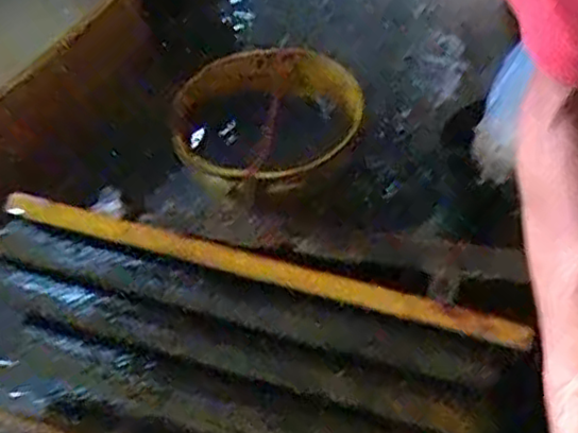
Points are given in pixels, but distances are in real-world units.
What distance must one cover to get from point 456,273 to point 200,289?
0.228 metres

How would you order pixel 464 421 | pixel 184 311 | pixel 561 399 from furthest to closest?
pixel 184 311 > pixel 464 421 > pixel 561 399

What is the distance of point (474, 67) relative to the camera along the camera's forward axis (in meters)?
1.445

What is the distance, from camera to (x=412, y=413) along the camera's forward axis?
0.605 meters

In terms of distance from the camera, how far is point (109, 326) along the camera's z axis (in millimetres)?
658

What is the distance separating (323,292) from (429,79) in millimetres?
849

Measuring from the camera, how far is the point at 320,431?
0.597m

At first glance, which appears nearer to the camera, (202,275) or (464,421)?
(464,421)

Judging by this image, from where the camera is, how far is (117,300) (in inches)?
26.54

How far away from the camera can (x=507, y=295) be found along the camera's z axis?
636 millimetres

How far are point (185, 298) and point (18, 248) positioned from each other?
166mm

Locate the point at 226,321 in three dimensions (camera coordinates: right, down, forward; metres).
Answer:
(-0.054, 0.091, 0.650)

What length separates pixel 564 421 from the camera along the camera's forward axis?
368mm

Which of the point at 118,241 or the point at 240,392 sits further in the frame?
the point at 118,241

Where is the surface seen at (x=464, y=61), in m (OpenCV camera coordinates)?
(0.343, -0.304, 1.435)

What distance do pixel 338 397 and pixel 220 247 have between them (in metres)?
0.177

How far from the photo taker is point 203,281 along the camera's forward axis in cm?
66.8

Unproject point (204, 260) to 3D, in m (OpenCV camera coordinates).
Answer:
(-0.077, 0.040, 0.682)

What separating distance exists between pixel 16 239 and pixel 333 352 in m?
0.312

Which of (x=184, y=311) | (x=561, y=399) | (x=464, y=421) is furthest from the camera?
(x=184, y=311)

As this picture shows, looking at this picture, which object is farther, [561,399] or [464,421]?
[464,421]

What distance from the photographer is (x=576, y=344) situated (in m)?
0.360

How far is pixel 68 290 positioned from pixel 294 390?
0.229 metres
